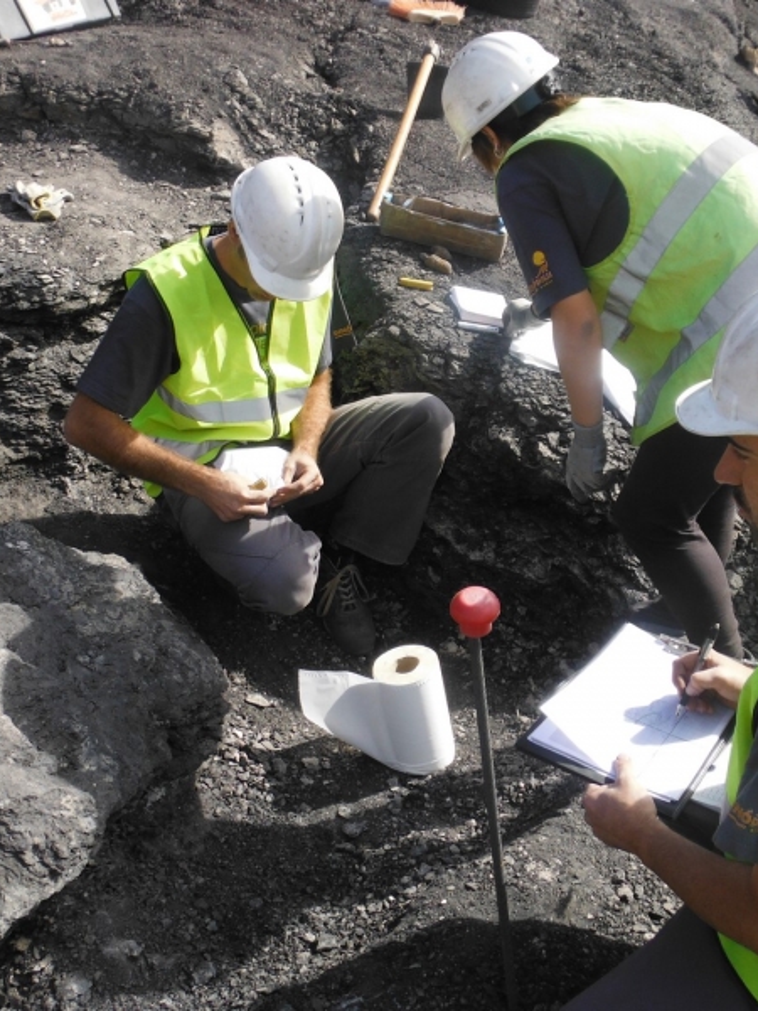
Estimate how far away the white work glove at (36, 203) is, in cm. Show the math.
Opposite edges: (10, 187), (71, 200)
Physical size across the line of sight ≈ 25.9 cm
Size in pixels = √((71 - 10)² + (200 - 187)²) = 62 px
Focal length ≈ 940 px
Distance = focal length · physical size / size in pixels = 940 · 25.9 / 62 = 392.7 cm
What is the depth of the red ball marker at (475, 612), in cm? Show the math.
Opposite edges: (475, 585), (475, 639)
Physical size across the line of sight ≈ 10.1 cm
Size in pixels = 639 - 585 = 54 px
Distance = focal length · physical size / size in pixels = 940 · 10.1 / 54 = 175.8 cm
